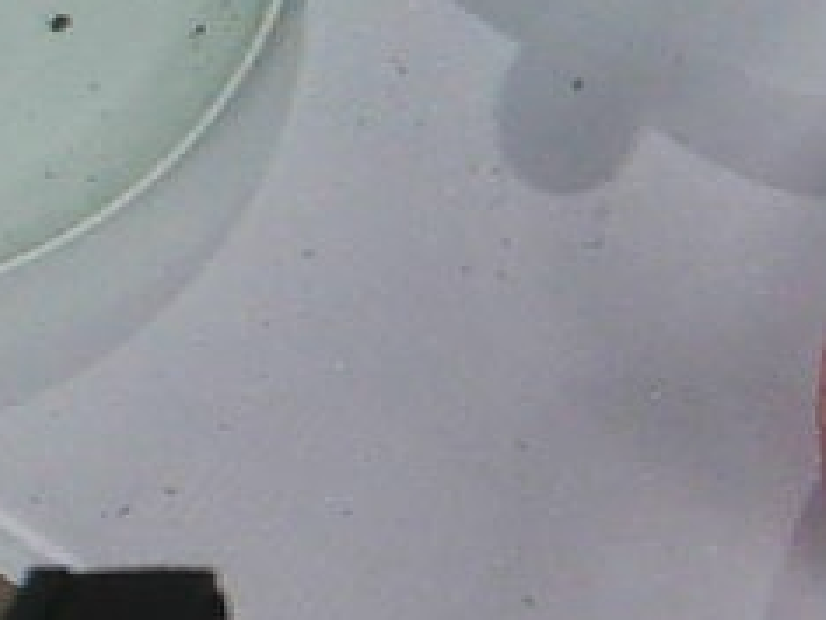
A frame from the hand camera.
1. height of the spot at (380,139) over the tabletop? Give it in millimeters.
roughly 0 millimetres
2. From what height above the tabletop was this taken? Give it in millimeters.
roughly 341 millimetres
